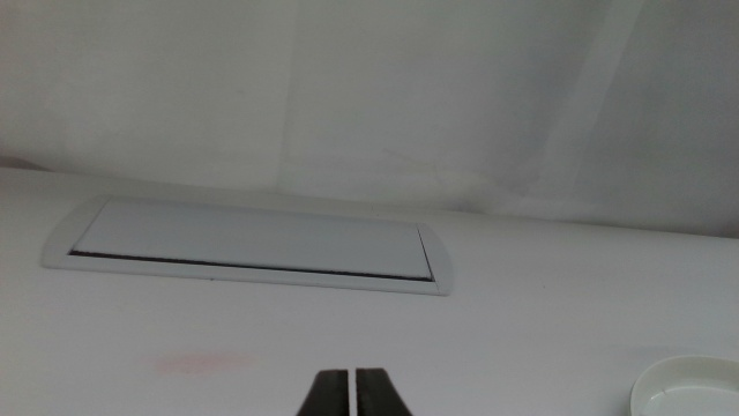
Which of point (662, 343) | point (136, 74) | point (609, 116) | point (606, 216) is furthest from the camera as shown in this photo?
point (606, 216)

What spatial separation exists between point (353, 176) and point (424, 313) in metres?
0.188

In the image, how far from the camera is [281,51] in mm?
482

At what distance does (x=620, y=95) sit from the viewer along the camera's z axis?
0.538 metres

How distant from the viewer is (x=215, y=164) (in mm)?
542

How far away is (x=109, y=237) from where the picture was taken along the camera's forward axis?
0.449 m

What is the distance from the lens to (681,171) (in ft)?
1.993

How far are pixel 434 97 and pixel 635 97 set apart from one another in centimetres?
21.3

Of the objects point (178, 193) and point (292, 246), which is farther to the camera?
point (178, 193)

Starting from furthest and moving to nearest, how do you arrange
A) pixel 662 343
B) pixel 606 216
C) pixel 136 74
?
1. pixel 606 216
2. pixel 136 74
3. pixel 662 343

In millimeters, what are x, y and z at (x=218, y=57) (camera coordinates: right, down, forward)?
(-138, -139, 483)

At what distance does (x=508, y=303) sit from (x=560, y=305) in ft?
0.156

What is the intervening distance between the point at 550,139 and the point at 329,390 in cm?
51.3

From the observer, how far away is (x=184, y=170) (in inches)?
21.42

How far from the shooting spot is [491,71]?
0.501 metres

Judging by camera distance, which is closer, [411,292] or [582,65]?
[411,292]

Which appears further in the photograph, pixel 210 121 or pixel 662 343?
pixel 210 121

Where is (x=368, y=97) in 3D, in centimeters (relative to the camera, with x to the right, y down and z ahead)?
(0.0, -10.8, 51.0)

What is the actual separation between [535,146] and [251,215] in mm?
302

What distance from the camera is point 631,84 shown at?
1.751ft

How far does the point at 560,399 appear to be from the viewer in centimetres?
36.8

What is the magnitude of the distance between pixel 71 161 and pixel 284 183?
0.705ft

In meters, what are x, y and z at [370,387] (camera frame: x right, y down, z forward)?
(0.000, 0.031, 0.091)
